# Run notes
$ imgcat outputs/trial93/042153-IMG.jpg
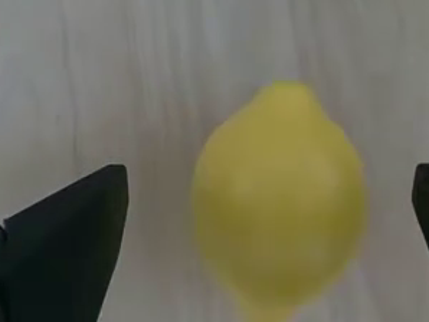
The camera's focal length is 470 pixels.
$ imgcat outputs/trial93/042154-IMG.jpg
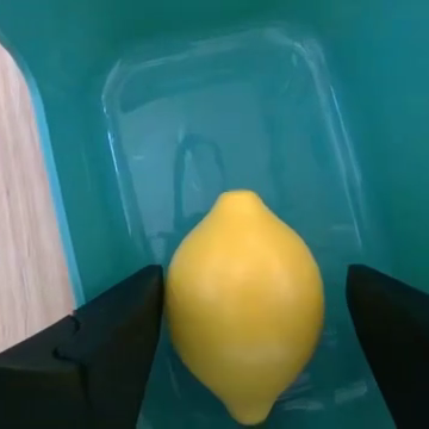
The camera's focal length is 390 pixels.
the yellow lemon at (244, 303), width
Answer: I'd say 4.5 cm.
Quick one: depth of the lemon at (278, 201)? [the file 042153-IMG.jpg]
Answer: It's roughly 10.0 cm from the lens.
